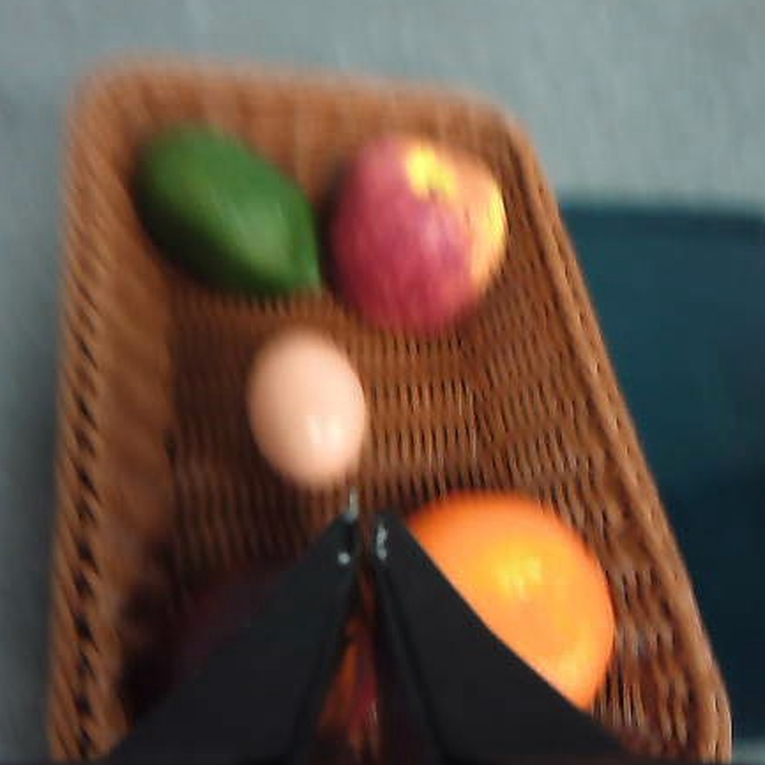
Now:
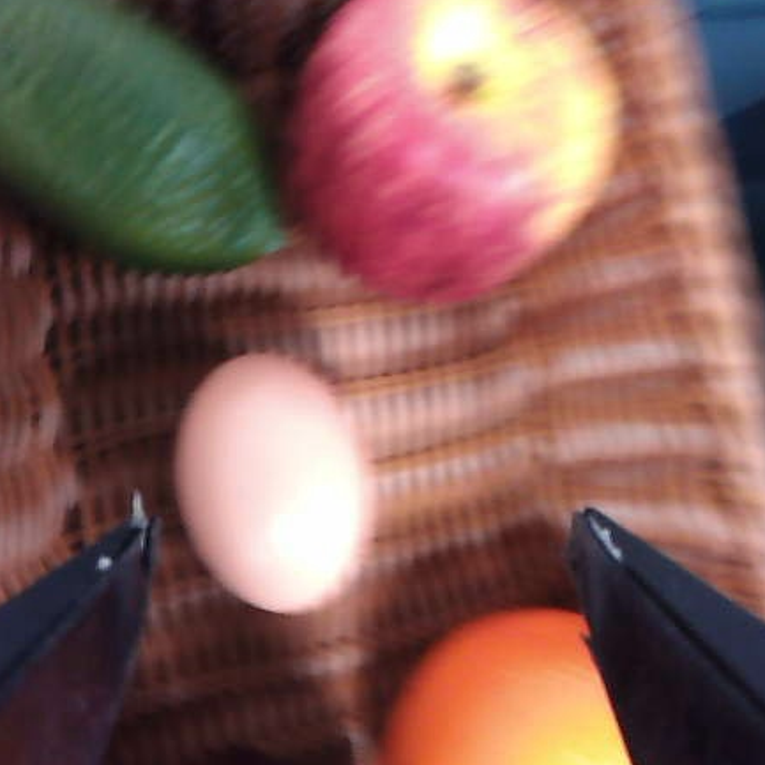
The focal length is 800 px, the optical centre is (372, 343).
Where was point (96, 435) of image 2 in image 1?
[190, 391]
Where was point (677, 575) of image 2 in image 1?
on the gripper
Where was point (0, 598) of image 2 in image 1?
[139, 440]
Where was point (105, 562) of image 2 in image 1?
on the gripper
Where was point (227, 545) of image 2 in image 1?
[282, 421]
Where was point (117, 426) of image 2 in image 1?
[205, 387]
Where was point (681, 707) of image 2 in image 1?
on the gripper
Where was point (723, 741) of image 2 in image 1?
on the gripper
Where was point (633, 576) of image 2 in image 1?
on the gripper
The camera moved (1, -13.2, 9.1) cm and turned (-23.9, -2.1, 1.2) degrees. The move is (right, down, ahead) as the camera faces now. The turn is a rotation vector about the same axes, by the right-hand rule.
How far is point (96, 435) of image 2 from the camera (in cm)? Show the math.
Same point in image 1: (190, 391)
Lens distortion: small
With the camera's turn undone = (190, 391) rotated by (23.9, 2.1, -1.2) degrees = (208, 49)
Shift in y = 49 - 435 = -386 px
Pixels from centre = 49 - 343 = -294 px
Depth = (focal length * move down - pixels from centre * move ahead) / shift = (800 * (-13.2) - (-294) * 9.1) / (-386) = (-10560 - (-2675.4)) / (-386) = -7884.6 / (-386) = 20.4 cm
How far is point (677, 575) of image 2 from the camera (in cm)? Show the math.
Same point in image 1: it moves with the camera, so can't triangulate
Estimated depth: about 10.4 cm
